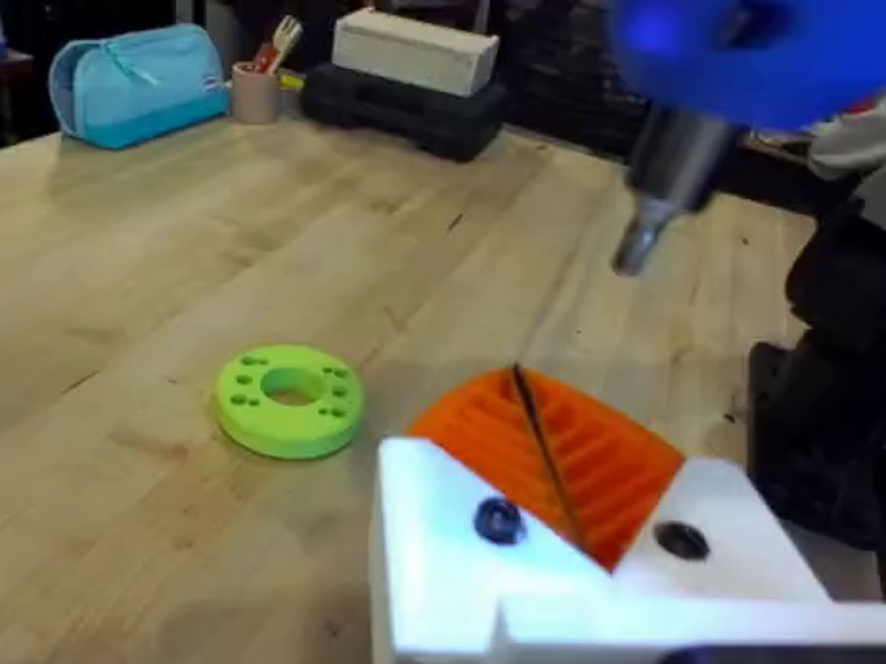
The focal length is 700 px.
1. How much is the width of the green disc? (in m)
Just about 0.085 m.
